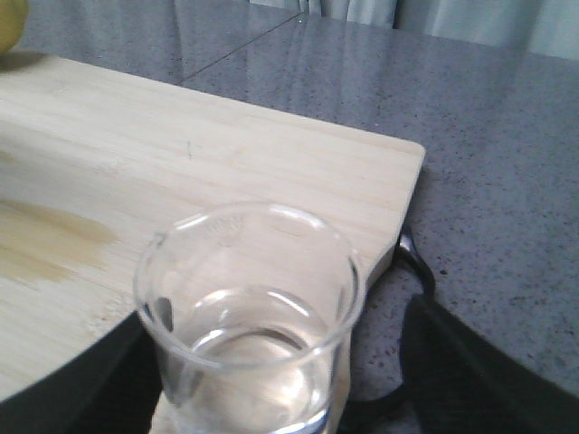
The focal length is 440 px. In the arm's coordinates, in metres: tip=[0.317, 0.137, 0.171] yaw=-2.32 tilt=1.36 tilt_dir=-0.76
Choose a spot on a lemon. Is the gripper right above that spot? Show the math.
Lemon: at (9, 26)
Spot straight below the gripper: (293, 357)
Offset right in the image ≈ -0.199 m
Offset up in the image ≈ 0.259 m
Image right, in the arm's axes = (cos(yaw), sin(yaw)) = (cos(-2.32), sin(-2.32)) = (-0.681, -0.732)
Image up, in the arm's axes = (-sin(yaw), cos(yaw)) = (0.732, -0.681)
Move = offset right × image right + offset up × image up = -0.199 × (-0.681, -0.732) + 0.259 × (0.732, -0.681) = (0.325, -0.031) m
New position = tip + move = (0.317, 0.137) + (0.325, -0.031) = (0.642, 0.106) m
Distance to move = √(0.325² + (-0.031)²) = 0.326 m
Lined up (within 0.02 m)? 0.326 ≥ 0.02, so no
